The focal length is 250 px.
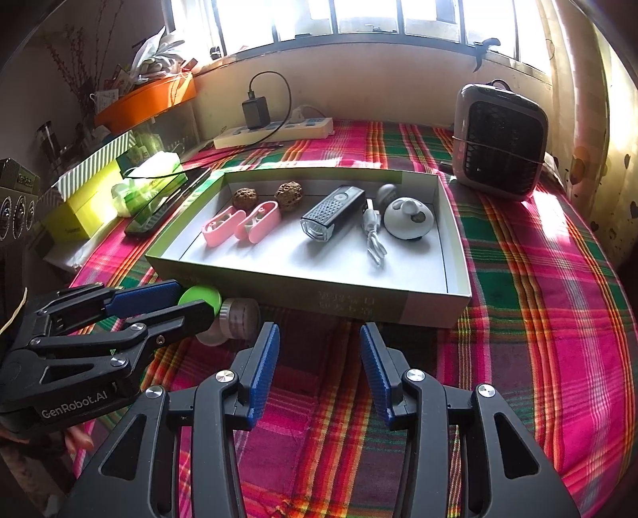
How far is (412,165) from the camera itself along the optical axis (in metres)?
0.292

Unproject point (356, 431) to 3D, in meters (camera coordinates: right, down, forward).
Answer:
(0.021, 0.087, 0.109)

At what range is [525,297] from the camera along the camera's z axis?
0.144 metres

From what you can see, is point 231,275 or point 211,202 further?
point 211,202

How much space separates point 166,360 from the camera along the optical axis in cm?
14.7

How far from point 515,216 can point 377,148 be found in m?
0.236

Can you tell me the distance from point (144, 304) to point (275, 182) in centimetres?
18.6

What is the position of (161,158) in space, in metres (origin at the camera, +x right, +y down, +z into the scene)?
(-0.274, -0.191, 0.337)

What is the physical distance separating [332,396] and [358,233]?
135 millimetres

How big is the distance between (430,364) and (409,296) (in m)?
0.047

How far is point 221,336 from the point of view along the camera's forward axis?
0.154 metres

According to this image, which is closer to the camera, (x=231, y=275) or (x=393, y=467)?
(x=393, y=467)

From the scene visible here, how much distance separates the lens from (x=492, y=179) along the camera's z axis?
0.710 feet

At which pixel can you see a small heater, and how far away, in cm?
(499, 148), 18.8 cm

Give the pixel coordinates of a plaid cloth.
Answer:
(538,279)

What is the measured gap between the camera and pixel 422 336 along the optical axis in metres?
0.141

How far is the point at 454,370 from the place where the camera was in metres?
0.122

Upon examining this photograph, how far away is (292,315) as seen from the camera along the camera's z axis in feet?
0.538
